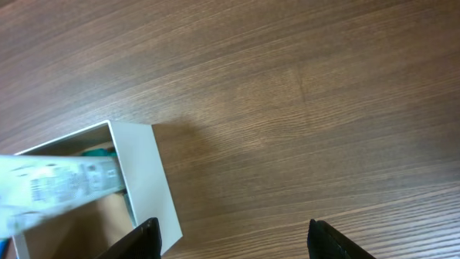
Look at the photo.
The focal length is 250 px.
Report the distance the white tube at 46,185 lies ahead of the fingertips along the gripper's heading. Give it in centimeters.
12.3 cm.
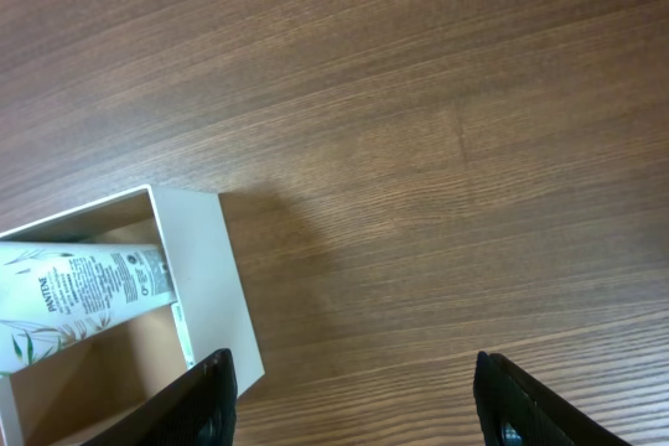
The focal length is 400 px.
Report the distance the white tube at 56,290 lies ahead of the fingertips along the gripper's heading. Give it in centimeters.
12.6 cm.
